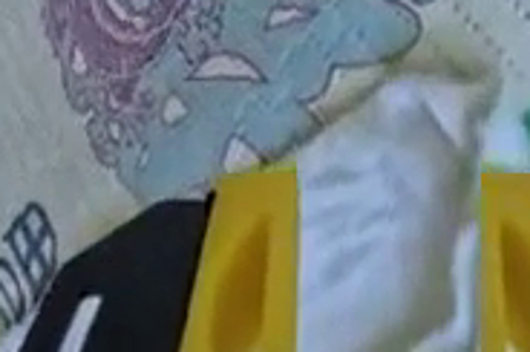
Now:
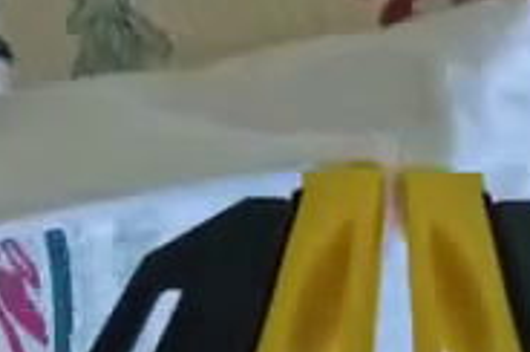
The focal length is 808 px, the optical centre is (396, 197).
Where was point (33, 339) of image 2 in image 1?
out of view
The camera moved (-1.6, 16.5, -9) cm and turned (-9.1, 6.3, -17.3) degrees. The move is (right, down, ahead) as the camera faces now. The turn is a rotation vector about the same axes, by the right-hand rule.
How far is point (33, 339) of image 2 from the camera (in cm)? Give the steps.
Same point in image 1: out of view, so can't triangulate
Depth ≈ 41.1 cm
